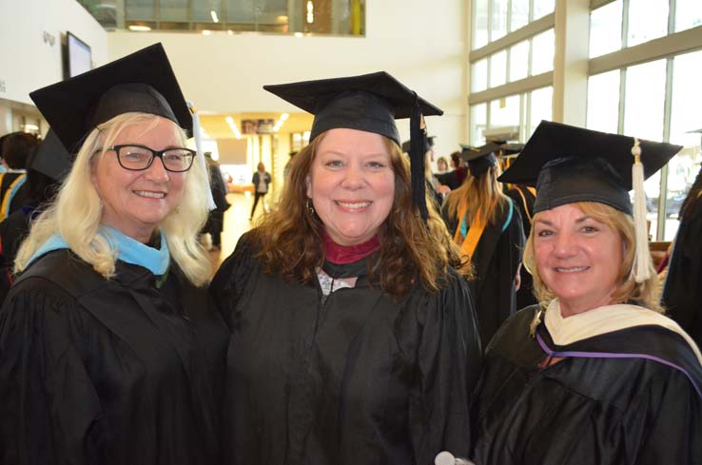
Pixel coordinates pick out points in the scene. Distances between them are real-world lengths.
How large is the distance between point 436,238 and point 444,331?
1.23ft

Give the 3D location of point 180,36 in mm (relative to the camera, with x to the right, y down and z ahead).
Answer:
(-4555, -5227, 15023)

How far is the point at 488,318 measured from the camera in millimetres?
4723

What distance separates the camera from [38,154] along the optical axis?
2.16 metres

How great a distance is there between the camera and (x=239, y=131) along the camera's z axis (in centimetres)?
2664

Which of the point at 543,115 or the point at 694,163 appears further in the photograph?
the point at 543,115

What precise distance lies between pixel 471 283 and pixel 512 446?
311 cm

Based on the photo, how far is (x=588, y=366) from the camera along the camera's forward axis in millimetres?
1558

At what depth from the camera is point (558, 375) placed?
1612 mm

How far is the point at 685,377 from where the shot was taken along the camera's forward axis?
143 cm

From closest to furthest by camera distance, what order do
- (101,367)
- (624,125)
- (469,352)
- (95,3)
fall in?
(101,367) → (469,352) → (624,125) → (95,3)

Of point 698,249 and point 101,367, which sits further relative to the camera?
point 698,249

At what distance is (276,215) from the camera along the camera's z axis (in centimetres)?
214

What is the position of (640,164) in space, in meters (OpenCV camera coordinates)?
(0.88, -0.21, 1.71)

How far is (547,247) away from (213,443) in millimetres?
1233

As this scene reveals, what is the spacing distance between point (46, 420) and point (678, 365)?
1653 mm

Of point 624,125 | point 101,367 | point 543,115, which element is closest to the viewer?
point 101,367

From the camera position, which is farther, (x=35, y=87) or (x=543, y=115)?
(x=543, y=115)

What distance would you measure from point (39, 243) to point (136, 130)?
0.45 metres

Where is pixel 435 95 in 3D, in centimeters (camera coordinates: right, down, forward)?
(244, -397, 1631)

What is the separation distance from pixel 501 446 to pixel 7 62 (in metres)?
8.25

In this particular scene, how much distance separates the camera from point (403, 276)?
6.11 feet

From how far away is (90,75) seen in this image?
1.79 meters
